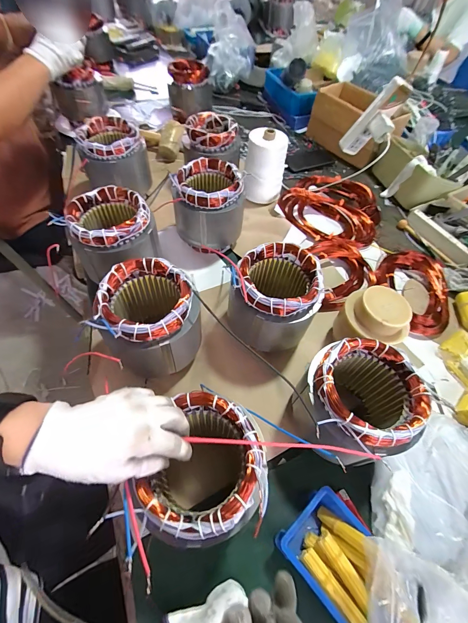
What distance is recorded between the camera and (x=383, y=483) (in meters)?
0.431

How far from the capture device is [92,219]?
572 millimetres

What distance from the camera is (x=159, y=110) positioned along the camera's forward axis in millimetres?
1143

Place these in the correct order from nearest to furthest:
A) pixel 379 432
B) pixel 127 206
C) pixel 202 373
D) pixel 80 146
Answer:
pixel 379 432 → pixel 202 373 → pixel 127 206 → pixel 80 146

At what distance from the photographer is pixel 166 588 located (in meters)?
0.370

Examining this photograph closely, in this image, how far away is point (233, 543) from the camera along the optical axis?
0.404 m

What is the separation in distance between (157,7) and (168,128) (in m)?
1.685

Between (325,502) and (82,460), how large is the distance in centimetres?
34.4

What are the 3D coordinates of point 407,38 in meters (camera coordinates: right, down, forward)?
(0.981, -1.549, 1.636)

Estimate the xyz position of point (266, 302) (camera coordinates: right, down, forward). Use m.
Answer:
(0.049, -0.014, 0.434)

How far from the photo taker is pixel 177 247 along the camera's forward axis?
722 mm

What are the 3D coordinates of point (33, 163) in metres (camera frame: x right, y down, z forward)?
(-0.753, -0.556, 1.085)

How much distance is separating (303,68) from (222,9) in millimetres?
689

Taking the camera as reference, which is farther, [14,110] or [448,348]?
[14,110]

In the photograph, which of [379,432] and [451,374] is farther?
[451,374]

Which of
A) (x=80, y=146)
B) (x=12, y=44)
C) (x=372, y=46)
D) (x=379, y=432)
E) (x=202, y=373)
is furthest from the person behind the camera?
(x=372, y=46)

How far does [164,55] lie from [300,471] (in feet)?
6.533

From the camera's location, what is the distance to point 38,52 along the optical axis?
28.70 inches

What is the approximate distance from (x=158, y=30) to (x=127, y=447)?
233.0cm

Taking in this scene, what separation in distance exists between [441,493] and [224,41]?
1756 millimetres

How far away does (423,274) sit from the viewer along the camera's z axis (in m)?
0.697

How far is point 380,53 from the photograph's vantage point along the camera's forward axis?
105.6 cm

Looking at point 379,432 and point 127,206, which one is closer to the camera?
point 379,432
